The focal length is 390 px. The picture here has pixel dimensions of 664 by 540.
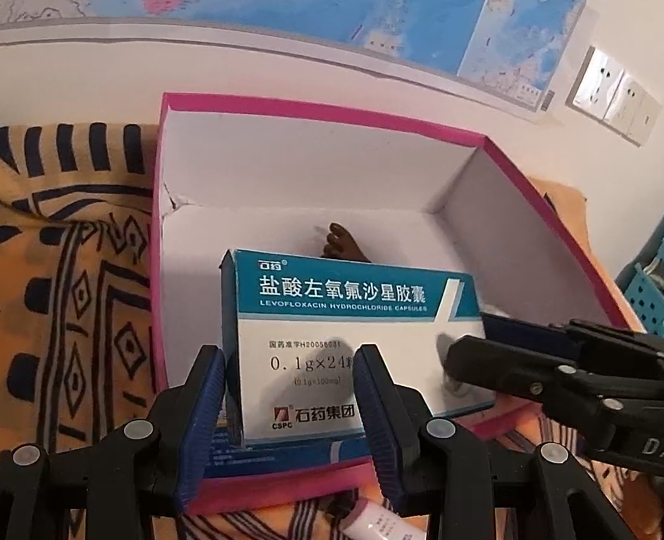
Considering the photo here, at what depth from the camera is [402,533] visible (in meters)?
0.174

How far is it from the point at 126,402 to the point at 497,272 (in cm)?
32.1

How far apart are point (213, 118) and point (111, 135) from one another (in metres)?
0.094

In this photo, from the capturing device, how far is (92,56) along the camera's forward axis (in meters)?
0.238

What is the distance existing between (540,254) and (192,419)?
306 mm

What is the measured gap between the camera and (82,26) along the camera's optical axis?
0.216 meters

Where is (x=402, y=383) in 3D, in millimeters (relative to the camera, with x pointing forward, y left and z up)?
(139, -27, -42)

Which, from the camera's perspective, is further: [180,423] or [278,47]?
[278,47]

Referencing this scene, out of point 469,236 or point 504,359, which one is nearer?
point 504,359

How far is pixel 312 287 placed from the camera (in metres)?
0.135

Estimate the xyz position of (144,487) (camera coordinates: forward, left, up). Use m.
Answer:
(0.061, 0.035, -0.043)

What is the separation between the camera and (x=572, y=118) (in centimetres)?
41.4

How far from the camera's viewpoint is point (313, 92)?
12.77 inches

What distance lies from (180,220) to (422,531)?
0.282m

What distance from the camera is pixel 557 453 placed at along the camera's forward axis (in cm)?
6.9

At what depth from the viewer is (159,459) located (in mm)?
69

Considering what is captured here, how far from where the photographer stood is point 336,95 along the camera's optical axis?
0.332 m

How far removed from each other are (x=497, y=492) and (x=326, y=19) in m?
0.329

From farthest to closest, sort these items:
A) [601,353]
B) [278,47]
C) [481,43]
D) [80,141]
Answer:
[481,43] → [278,47] → [80,141] → [601,353]

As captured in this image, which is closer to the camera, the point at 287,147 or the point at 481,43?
the point at 287,147

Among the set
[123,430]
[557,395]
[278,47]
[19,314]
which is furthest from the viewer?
[278,47]

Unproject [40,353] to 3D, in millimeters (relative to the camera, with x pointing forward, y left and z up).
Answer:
(191, 181, -56)

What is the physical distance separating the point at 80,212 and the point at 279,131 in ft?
0.567
